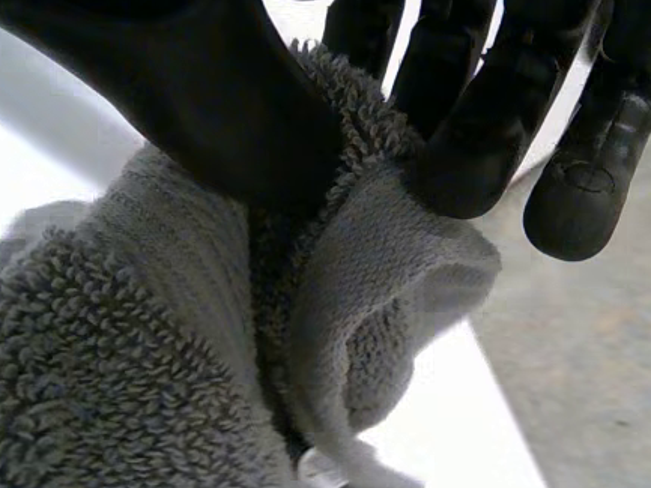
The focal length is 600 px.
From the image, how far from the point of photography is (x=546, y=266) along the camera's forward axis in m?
0.719

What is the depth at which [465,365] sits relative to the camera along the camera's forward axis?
0.625m

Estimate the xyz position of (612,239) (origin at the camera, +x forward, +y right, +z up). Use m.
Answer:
(0.677, 0.342, 0.006)

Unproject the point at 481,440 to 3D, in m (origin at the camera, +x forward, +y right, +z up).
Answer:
(0.523, 0.142, -0.179)

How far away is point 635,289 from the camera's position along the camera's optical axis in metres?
0.629

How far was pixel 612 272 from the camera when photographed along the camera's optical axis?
0.656 metres

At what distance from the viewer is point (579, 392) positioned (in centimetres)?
61.5

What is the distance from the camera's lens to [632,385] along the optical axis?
0.582m

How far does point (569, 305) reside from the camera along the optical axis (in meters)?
0.673

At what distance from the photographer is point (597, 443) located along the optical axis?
0.577m

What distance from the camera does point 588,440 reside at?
584 millimetres

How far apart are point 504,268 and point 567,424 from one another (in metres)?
0.224

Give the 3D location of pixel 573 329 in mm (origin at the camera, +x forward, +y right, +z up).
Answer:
(655, 285, -98)
